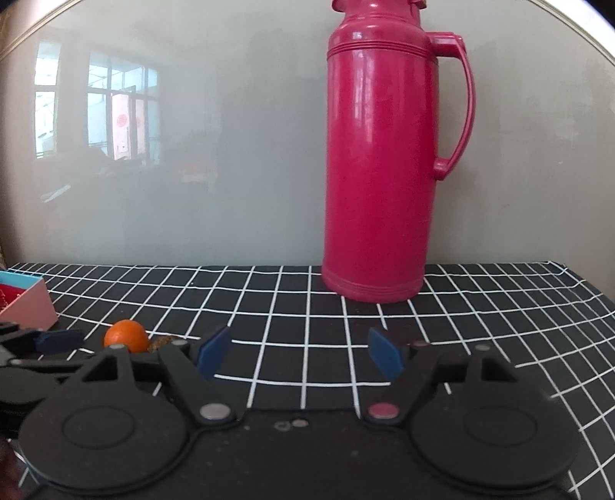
Question: Please compare the point at (193, 367) and the red flask at (380, 173) and say which is nearer to the camera.
Answer: point at (193, 367)

Question: Let me know the depth of the checked cloth at (481, 308). Give it in mm.
Answer: 298

Question: How far away from the viewer does the point at (236, 181) sit (mm)?
Answer: 391

Question: Quick one: depth of the point at (406, 53) (mm)?
Answer: 218

